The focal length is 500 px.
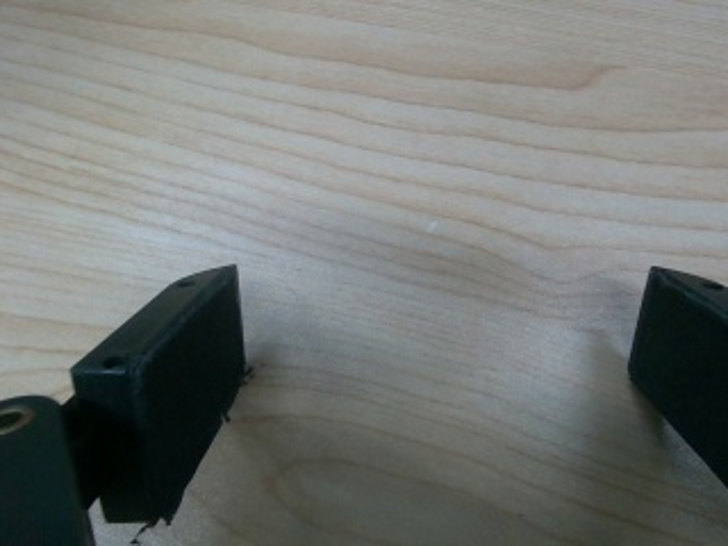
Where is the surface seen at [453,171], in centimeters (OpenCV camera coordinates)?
(2.3, -2.6, 12.5)

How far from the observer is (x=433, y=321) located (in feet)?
0.35

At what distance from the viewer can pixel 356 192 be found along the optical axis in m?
0.12

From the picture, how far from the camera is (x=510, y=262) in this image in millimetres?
112

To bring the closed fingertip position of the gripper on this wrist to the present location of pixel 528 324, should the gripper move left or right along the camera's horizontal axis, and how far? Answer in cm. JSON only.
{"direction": "right", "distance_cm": 2.1}

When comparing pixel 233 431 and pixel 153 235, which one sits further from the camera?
pixel 153 235

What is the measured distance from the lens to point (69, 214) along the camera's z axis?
12.5 cm

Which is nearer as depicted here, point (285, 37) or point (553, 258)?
point (553, 258)

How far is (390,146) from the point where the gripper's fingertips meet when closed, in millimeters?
44

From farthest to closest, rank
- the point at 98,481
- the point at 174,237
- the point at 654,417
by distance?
the point at 174,237, the point at 654,417, the point at 98,481

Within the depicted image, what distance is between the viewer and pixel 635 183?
12.0cm

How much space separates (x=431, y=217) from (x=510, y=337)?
34mm

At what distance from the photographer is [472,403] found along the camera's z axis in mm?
98

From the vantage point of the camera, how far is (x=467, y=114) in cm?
13.3

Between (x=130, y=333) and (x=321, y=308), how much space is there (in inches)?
1.82

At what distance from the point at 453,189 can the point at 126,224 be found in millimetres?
80

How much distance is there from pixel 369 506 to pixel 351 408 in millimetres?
18

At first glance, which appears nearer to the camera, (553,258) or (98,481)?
(98,481)

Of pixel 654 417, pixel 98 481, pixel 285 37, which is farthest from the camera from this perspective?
pixel 285 37

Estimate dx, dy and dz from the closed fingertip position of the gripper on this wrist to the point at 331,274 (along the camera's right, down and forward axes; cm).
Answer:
(-2.2, -0.6, 0.1)

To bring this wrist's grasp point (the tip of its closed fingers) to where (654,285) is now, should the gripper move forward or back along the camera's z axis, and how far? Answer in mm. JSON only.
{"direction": "back", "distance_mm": 31}

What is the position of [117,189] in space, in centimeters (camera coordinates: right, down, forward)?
(-6.2, -2.1, 12.8)

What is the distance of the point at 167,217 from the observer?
12.3 cm

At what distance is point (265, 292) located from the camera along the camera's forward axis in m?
0.11

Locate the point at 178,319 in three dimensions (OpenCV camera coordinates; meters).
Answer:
(-0.026, 0.007, 0.072)

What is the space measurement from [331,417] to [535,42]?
0.12m

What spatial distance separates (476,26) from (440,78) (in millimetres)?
26
